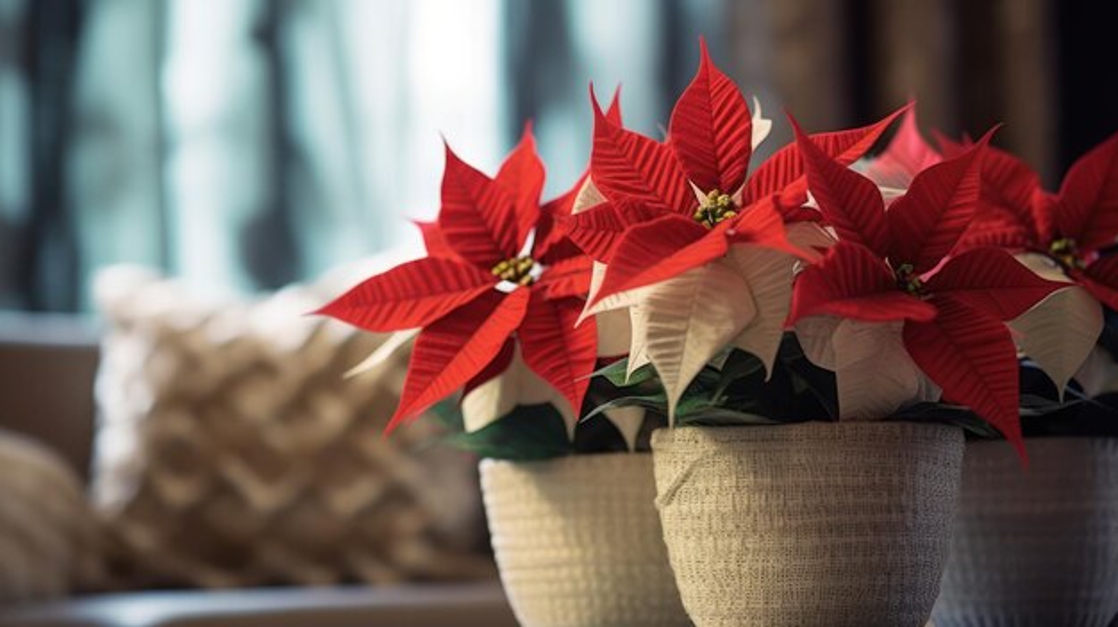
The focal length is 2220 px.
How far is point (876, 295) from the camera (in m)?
0.94
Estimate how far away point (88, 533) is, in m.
2.30
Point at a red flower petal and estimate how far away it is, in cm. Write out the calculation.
Pixel: (411, 295)
Opposite edges: (320, 313), (492, 275)
Size in the image = √((492 − 320)² + (313 − 275)²) = 176 px
True size ≈ 8.2 cm
Depth = focal length × true size ÷ size in the image = 2220 × 8.2 ÷ 176 = 103.4 cm
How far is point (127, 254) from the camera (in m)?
2.97
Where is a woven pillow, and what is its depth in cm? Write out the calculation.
Pixel: (265, 447)
Opposite edges: (100, 368), (490, 561)
Size in the image = √((490 − 100)² + (561 − 368)²) = 435 px
True size ≈ 46.0 cm
Depth = focal length × true size ÷ size in the image = 2220 × 46.0 ÷ 435 = 234.8 cm
